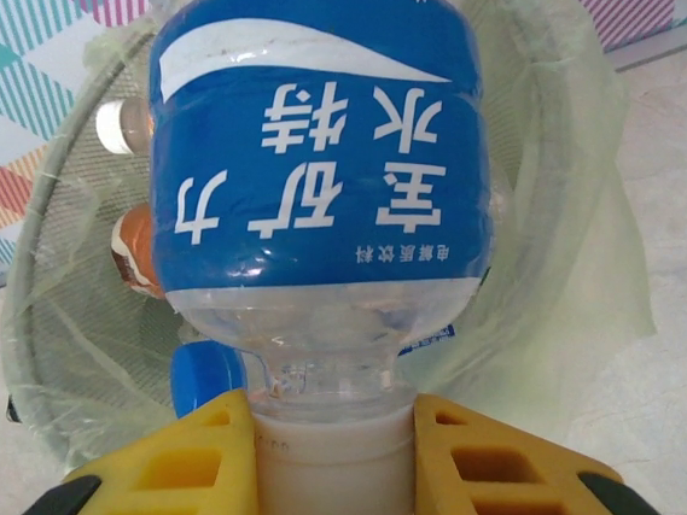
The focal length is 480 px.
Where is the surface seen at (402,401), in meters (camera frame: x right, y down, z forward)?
(0.010, 0.023, 0.078)

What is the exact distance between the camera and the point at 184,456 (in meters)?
0.070

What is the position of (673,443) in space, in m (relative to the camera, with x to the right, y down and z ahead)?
(0.222, 0.125, 0.327)

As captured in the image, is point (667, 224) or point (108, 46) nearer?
point (108, 46)

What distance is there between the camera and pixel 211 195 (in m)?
0.067

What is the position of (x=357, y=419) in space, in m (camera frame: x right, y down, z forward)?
(0.002, 0.025, 0.073)

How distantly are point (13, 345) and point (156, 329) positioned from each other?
0.284ft

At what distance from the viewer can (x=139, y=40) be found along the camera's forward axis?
0.258m

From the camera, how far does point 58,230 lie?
0.250m

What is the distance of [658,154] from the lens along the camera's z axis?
39.0 cm

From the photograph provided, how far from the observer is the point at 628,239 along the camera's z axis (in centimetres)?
37.9

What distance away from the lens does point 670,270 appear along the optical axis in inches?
14.16

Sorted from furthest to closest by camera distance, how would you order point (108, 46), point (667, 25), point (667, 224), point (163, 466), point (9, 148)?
point (9, 148) > point (667, 25) > point (667, 224) > point (108, 46) > point (163, 466)

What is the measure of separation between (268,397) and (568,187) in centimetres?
9.0

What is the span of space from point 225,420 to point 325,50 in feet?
0.201

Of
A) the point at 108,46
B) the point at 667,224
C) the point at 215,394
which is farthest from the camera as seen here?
the point at 667,224

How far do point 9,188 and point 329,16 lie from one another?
2.205 ft

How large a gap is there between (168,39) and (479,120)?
52 mm

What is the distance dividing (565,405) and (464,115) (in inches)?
13.69

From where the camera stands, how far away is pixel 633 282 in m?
0.368

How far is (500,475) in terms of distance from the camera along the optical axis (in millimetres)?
73

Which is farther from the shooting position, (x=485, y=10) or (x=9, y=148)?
(x=9, y=148)

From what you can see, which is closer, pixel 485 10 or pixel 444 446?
pixel 444 446
